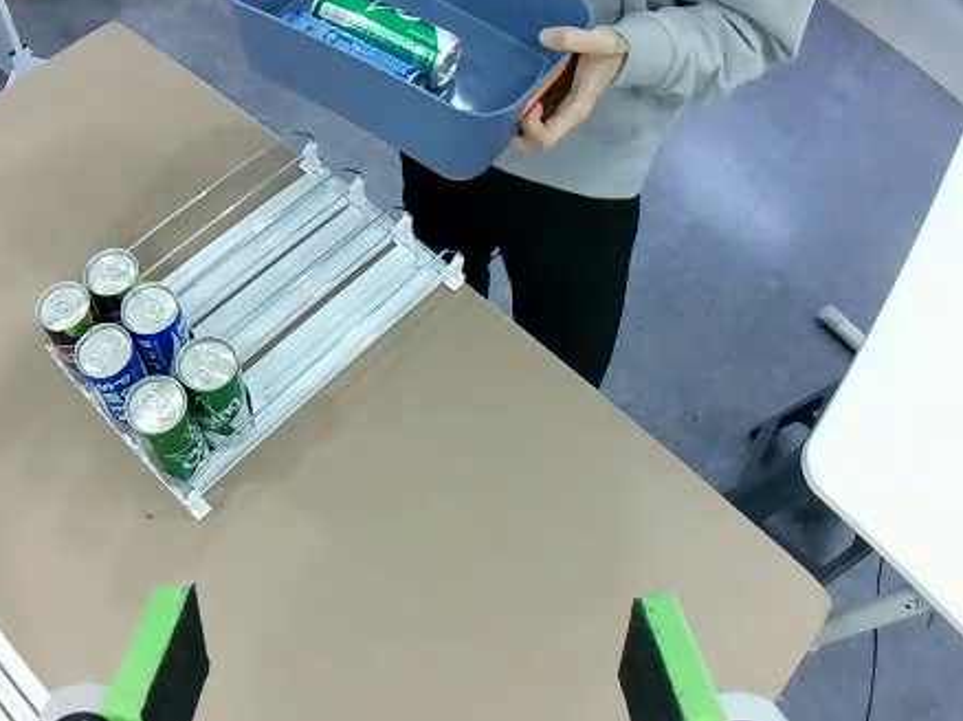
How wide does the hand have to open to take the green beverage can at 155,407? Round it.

Approximately 2 inches

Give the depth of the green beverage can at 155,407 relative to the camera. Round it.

Approximately 24 inches

